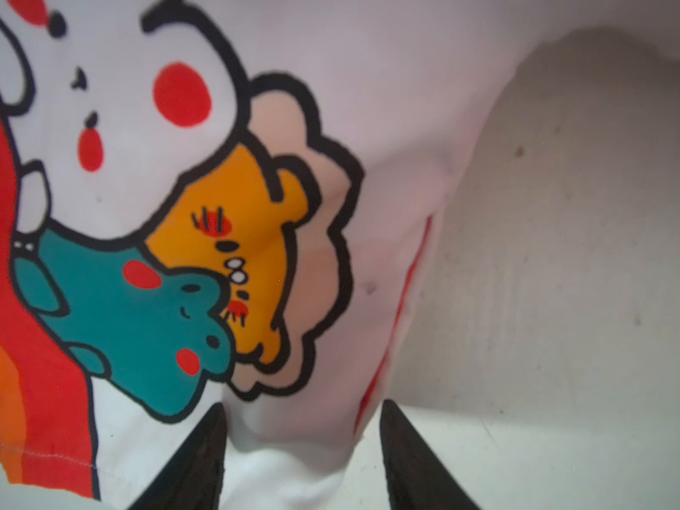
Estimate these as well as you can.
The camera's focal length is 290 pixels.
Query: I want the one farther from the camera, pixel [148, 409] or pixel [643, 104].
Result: Pixel [148, 409].
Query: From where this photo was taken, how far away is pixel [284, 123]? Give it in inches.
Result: 2.5 inches.
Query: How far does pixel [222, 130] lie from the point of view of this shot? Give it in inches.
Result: 2.5 inches.
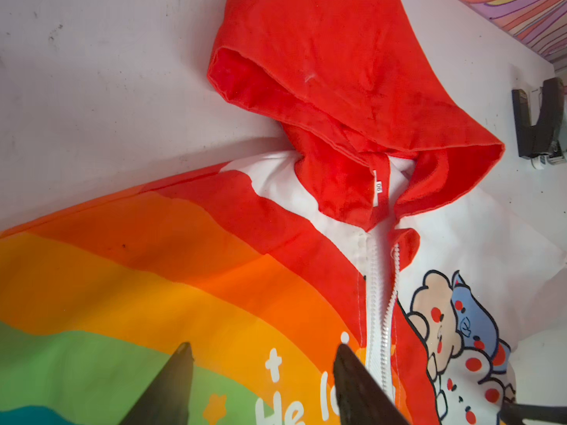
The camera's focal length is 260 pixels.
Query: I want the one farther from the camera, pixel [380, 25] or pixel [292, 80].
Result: Pixel [380, 25].
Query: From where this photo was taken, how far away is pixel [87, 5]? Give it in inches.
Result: 5.5 inches.
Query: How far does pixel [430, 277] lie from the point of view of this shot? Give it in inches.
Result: 11.0 inches.
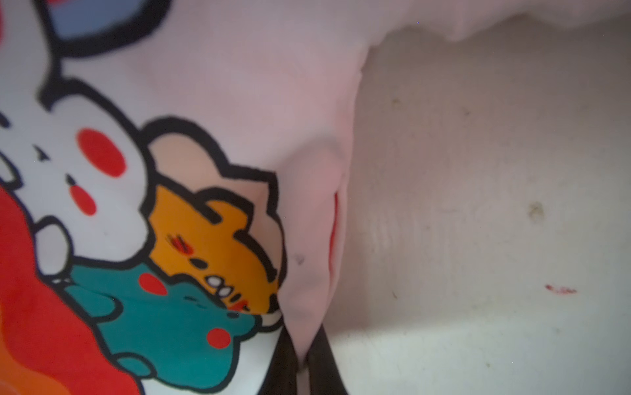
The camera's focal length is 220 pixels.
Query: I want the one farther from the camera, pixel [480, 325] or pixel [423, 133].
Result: Pixel [480, 325].
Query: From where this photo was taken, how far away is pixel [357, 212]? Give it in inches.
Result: 3.3 inches.
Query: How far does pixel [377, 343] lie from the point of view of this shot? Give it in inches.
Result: 3.9 inches.
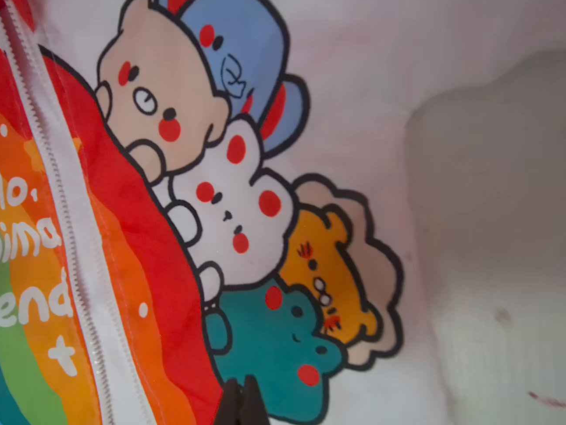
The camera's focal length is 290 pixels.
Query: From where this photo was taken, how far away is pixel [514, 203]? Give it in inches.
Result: 5.2 inches.
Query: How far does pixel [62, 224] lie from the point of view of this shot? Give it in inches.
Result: 7.1 inches.
